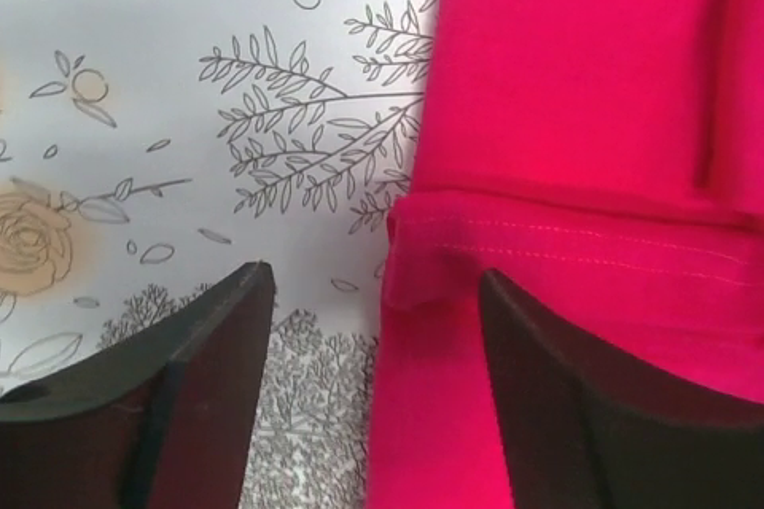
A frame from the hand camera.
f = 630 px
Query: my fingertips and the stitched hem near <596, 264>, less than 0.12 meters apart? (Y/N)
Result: Y
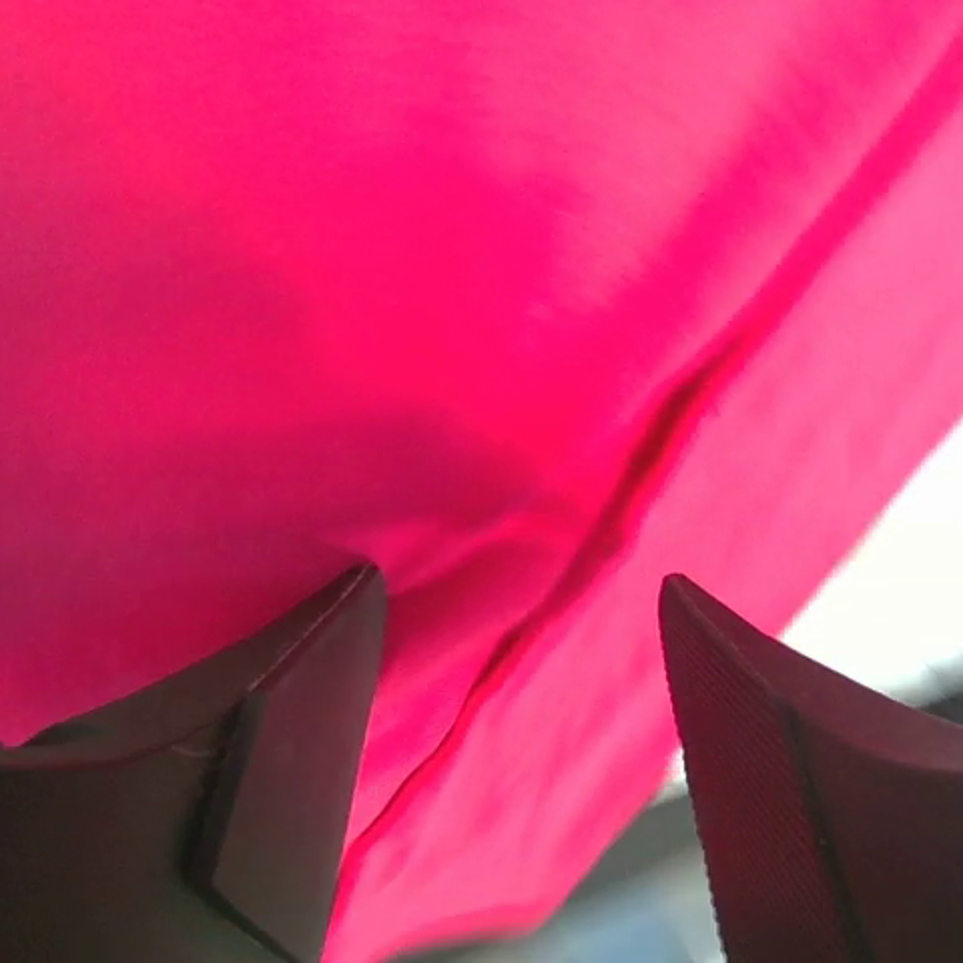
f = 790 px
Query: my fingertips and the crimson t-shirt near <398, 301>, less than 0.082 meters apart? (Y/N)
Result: Y
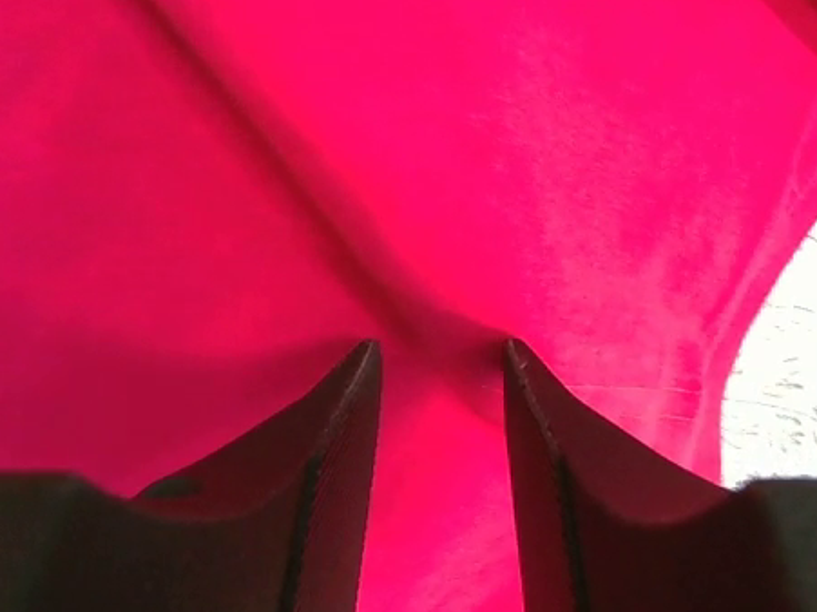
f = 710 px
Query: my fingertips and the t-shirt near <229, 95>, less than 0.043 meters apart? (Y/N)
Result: N
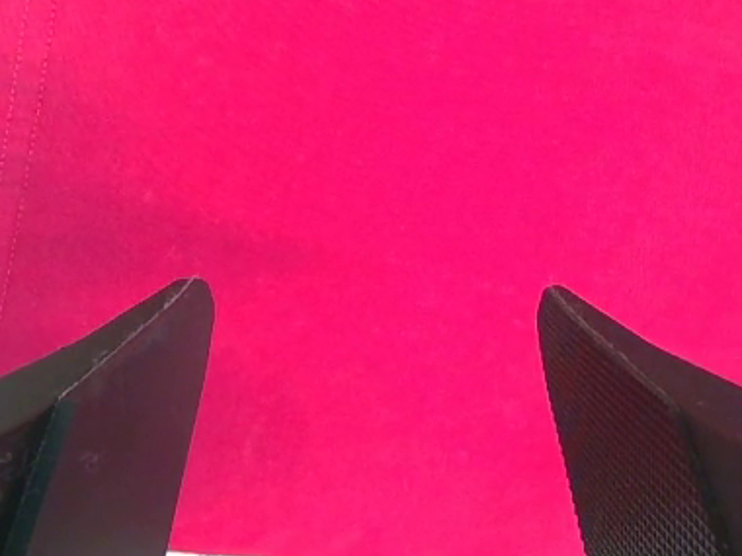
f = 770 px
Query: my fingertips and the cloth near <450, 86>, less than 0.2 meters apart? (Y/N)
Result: Y
